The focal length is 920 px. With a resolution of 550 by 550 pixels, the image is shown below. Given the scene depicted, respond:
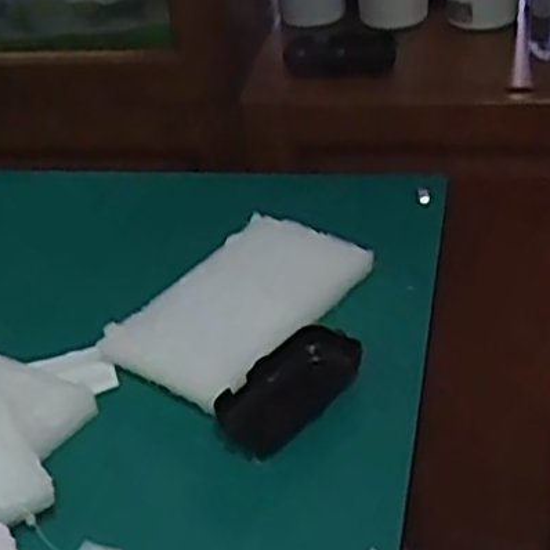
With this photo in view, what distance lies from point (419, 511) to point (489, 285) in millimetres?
385

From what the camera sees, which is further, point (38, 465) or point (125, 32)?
point (125, 32)

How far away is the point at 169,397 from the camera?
2.141 feet

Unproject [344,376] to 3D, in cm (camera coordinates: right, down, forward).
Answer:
(4.9, 7.1, 63.9)

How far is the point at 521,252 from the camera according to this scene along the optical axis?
3.361ft

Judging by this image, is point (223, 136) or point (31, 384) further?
point (223, 136)

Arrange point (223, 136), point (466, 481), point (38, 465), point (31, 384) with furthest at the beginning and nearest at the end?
point (466, 481) > point (223, 136) > point (31, 384) > point (38, 465)

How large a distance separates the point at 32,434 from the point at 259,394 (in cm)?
15.8

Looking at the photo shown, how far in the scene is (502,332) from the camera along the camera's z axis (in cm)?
111.1

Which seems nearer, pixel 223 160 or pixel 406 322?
pixel 406 322

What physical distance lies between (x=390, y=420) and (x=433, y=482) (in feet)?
2.294

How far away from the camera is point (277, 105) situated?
94.1 cm

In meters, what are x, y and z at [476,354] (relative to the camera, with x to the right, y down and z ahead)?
(0.250, 0.099, 1.137)

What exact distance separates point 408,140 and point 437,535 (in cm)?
62.5

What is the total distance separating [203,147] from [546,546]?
28.48 inches

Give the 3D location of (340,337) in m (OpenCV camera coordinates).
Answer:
(0.046, 0.044, 0.645)

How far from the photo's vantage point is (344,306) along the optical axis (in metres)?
0.703

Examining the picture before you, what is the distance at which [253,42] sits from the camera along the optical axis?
1.086m

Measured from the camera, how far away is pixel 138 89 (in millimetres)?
947

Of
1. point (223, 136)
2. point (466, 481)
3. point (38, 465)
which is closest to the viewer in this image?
point (38, 465)

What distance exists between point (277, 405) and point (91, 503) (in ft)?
0.455

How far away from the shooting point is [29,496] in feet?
1.817

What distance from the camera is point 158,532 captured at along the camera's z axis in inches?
21.76
